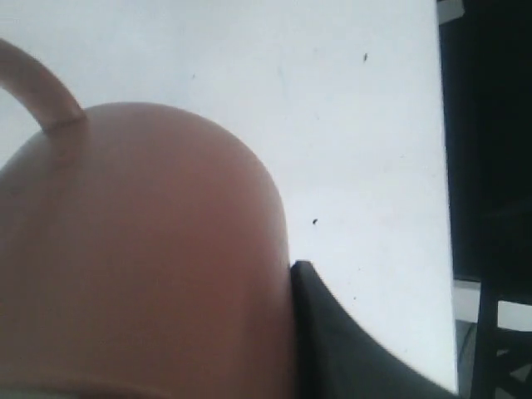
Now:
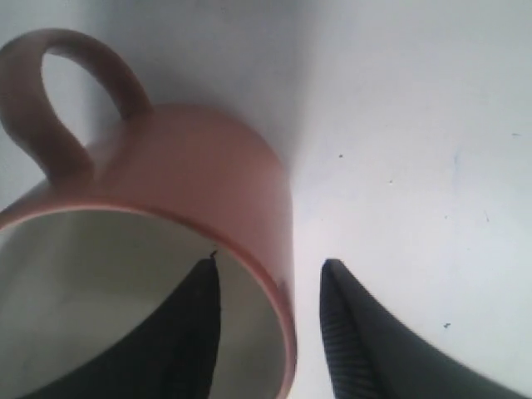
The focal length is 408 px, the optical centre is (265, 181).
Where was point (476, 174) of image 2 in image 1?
[297, 78]
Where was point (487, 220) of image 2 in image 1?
[316, 115]
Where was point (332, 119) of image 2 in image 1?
[182, 47]
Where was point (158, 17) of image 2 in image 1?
out of view
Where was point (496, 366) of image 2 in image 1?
[367, 256]
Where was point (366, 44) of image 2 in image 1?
out of view
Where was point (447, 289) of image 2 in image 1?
[302, 182]
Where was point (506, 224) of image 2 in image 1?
[331, 116]
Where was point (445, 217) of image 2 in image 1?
[284, 116]
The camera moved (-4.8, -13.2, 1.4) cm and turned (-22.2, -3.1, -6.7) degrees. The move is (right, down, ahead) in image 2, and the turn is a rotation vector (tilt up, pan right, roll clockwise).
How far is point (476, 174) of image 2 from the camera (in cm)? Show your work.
In image 1: (297, 78)
Lens distortion: small
Corrected for the turn = (297, 78) rotated by (22.2, 3.1, 6.7) degrees = (353, -113)
Parallax in y = -113 − 174 = -287 px
Pixels from centre = -113 − 181 = -294 px
Depth = (focal length × move down − pixels from centre × move ahead) / parallax = (408 × (-13.2) − (-294) × 1.4) / (-287) = (-5385.6 − (-411.6)) / (-287) = -4974 / (-287) = 17.3 cm
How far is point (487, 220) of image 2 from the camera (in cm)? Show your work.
In image 1: (316, 115)
Lens distortion: small
Corrected for the turn = (316, 115) rotated by (22.2, 3.1, 6.7) degrees = (367, -60)
Parallax in y = -60 − 220 = -280 px
Pixels from centre = -60 − 181 = -241 px
Depth = (focal length × move down − pixels from centre × move ahead) / parallax = (408 × (-13.2) − (-241) × 1.4) / (-280) = (-5385.6 − (-337.4)) / (-280) = -5048.2 / (-280) = 18.0 cm
